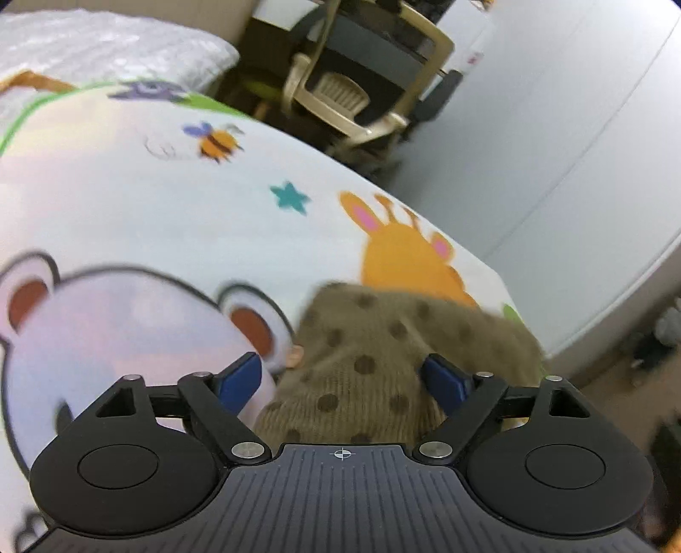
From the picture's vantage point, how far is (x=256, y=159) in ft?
1.087

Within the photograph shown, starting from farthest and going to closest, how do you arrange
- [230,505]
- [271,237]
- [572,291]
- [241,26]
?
[241,26], [572,291], [271,237], [230,505]

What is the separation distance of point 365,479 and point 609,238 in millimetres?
888

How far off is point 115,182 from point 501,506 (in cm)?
30.3

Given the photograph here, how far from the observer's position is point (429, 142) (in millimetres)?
1336

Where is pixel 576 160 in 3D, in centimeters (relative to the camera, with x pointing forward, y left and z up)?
(70.8, -68.2, 35.9)

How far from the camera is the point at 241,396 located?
11.1 cm

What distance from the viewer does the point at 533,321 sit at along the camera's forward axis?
2.562ft

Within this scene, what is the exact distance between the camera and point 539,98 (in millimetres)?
828

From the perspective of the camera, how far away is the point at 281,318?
22.7 cm

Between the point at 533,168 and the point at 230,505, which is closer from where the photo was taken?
the point at 230,505

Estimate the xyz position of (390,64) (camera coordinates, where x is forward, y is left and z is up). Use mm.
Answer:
(1060, -184, 873)

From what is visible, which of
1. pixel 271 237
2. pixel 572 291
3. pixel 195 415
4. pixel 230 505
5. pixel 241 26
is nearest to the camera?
pixel 230 505

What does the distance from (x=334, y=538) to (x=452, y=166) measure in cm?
133.1

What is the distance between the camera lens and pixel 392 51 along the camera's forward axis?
1.019m

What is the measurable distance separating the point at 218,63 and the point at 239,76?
0.671m

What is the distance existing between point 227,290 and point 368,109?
3.286ft

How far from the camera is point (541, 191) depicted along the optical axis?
2.674 ft

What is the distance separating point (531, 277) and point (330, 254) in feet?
2.467

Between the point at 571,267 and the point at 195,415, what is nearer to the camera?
the point at 195,415

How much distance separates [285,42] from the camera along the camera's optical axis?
1.023 m

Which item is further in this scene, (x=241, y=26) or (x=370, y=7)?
(x=241, y=26)

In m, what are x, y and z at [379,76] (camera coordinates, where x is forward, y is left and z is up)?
(1.073, -0.139, 0.811)
